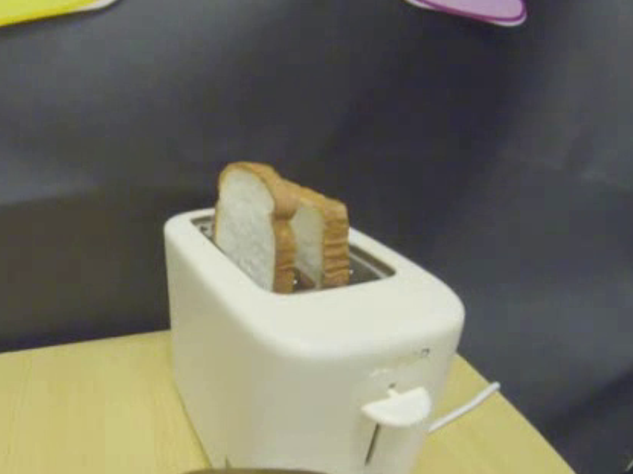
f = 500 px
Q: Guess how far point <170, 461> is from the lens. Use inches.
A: About 11.9in.
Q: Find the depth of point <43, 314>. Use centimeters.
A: About 41.5cm.
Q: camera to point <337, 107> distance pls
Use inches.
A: About 16.6in.
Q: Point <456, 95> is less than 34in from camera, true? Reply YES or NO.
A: YES.
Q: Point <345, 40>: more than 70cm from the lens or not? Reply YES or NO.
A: NO.
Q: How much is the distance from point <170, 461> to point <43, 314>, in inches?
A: About 8.5in.
